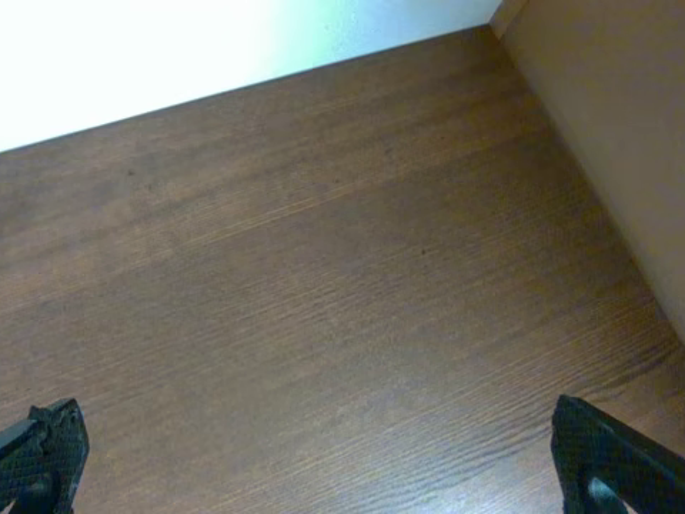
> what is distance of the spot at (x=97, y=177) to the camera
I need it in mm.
410 millimetres
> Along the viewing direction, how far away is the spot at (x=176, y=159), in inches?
16.9 inches
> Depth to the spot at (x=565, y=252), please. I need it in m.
0.484 metres
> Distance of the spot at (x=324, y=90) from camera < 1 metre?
Yes
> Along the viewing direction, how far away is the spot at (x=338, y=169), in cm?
46.2 centimetres
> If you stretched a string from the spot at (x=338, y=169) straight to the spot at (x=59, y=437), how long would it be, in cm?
40.1 centimetres
